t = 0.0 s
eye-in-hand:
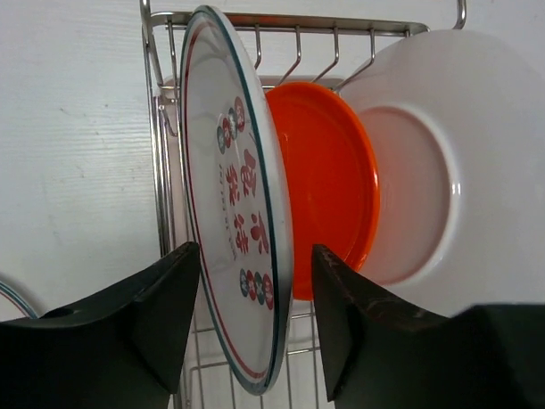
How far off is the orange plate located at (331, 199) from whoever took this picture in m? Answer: 0.219
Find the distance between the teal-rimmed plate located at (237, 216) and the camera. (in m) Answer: 0.212
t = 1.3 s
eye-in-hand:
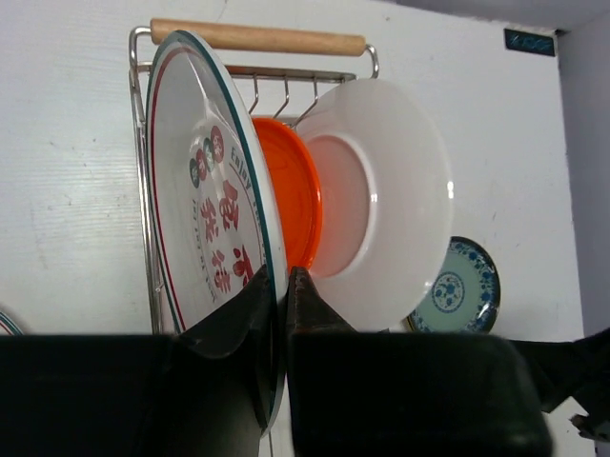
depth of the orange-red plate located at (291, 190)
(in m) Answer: 0.287
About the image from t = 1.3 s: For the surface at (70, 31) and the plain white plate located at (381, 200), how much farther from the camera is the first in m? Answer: 0.122
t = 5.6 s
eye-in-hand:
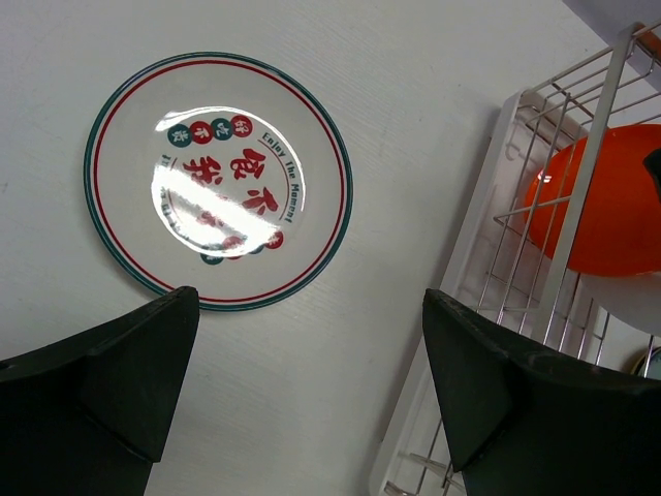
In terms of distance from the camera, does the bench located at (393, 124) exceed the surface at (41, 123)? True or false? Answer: True
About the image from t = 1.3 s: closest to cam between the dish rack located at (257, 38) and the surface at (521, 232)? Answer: dish rack located at (257, 38)
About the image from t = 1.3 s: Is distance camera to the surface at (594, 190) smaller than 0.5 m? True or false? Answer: False
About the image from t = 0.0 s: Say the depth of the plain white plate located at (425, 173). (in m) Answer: 0.184
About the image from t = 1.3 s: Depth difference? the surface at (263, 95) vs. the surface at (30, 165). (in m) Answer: 0.078
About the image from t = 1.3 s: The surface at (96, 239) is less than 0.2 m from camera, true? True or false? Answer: False
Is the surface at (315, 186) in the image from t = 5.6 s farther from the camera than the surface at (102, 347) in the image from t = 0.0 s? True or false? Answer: True
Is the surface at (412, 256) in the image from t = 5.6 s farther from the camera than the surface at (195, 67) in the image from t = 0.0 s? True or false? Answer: True
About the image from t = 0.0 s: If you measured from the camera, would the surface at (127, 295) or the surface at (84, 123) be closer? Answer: surface at (127, 295)
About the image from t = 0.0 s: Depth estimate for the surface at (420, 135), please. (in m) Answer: 0.186
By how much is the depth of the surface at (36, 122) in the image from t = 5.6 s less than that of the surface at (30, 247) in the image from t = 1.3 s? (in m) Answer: 0.056
